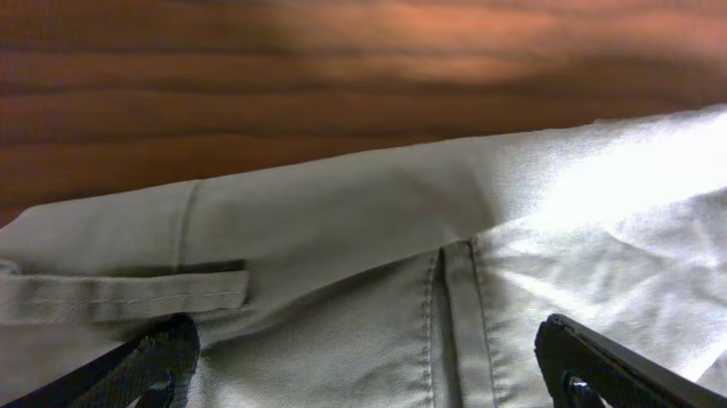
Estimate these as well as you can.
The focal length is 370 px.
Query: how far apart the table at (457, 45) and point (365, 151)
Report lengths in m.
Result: 0.051
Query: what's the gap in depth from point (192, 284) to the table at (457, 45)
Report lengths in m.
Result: 0.030
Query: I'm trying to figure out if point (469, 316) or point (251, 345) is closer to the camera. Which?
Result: point (251, 345)
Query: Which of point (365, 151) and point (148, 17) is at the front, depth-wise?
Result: point (148, 17)
